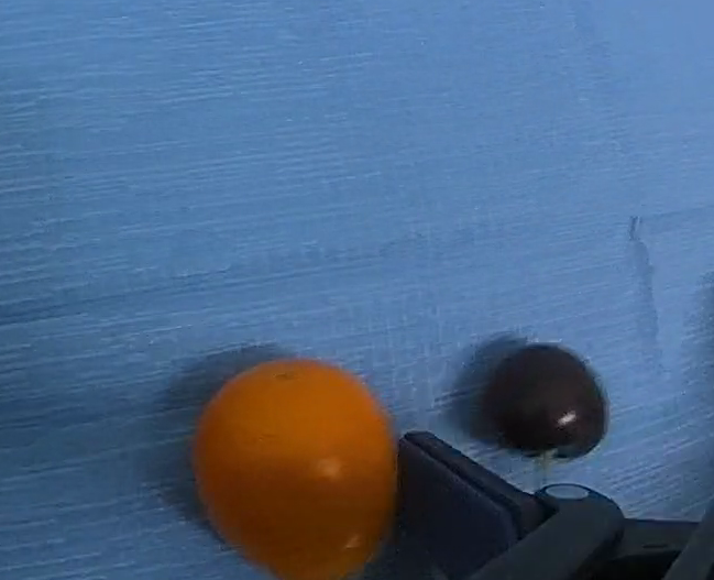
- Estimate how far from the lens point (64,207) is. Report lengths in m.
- 0.149 m
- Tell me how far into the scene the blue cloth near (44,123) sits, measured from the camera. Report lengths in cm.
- 15.1 cm
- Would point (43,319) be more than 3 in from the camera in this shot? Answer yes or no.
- yes
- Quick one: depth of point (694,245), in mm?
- 197 mm
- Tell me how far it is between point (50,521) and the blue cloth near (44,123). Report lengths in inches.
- 3.1 in
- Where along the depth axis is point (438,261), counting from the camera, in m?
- 0.173 m
